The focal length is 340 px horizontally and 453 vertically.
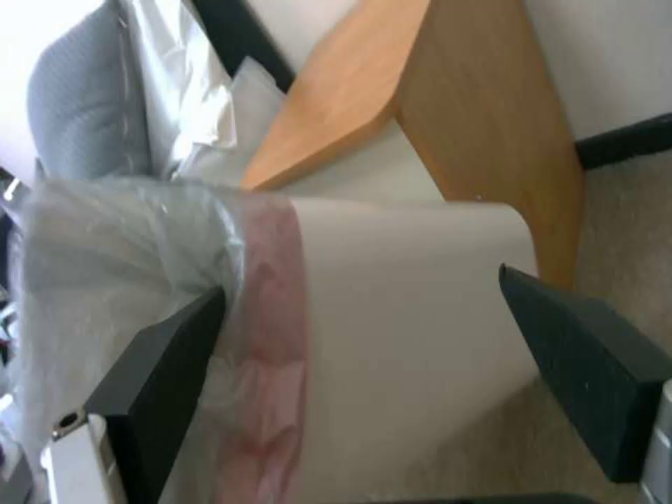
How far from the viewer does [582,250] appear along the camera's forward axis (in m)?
0.588

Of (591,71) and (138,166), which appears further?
(138,166)

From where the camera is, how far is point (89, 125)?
65.1 cm

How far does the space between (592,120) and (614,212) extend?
0.129 m

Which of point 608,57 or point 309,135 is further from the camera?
point 608,57

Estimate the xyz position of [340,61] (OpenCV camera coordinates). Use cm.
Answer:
(0.6, -21.4, 50.8)

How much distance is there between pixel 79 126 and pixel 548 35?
33.45 inches

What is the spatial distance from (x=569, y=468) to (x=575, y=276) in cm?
24.0

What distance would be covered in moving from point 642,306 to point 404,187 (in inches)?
15.57

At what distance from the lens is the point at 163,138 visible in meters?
0.735

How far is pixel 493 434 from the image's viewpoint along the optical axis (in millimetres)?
551

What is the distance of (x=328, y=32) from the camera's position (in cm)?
69.6

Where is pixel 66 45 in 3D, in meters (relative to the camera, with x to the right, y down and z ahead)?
(-0.535, -0.308, 0.669)

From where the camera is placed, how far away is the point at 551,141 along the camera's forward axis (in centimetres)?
56.4

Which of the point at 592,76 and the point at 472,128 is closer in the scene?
the point at 472,128

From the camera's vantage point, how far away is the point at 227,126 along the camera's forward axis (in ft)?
2.247

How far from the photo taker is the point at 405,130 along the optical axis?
338 mm
